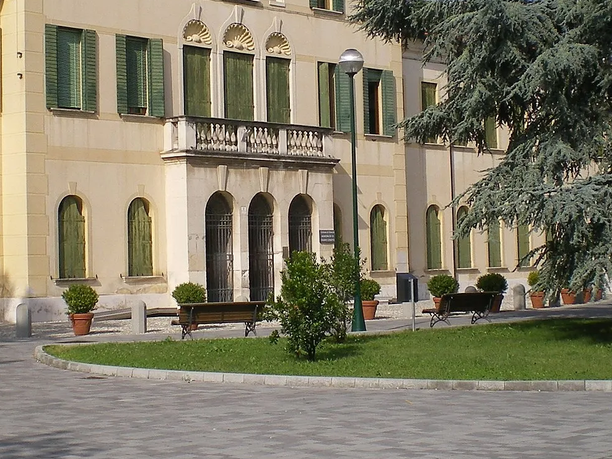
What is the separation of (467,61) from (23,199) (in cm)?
1243

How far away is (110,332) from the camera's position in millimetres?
28836

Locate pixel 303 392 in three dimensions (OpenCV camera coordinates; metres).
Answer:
(-0.03, 1.96, 15.66)

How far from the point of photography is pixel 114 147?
107 ft

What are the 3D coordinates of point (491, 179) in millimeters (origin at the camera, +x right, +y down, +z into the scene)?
(3157, -849, 22053)

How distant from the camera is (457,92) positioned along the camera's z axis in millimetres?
23162

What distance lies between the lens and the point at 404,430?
12.0m

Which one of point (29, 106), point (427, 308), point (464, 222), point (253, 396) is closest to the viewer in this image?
point (253, 396)

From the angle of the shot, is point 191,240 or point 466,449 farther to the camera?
point 191,240

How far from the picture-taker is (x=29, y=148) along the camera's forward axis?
1196 inches

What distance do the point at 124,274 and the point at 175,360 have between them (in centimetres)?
1392

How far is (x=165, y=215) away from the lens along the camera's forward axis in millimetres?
33712

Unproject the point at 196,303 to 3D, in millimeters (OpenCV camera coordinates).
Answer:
(-2304, 1553, 26957)

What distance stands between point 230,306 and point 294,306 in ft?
23.3

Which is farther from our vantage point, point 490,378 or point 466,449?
point 490,378

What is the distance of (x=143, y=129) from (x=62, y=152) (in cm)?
276

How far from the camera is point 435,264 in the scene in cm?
4278

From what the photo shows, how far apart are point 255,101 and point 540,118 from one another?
49.8 feet

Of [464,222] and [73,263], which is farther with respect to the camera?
[73,263]

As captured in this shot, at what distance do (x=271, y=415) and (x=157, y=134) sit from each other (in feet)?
69.9

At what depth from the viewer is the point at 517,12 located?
871 inches

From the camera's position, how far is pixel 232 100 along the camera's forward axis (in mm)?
35813

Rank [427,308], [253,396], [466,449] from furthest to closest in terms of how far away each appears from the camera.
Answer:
[427,308] > [253,396] > [466,449]
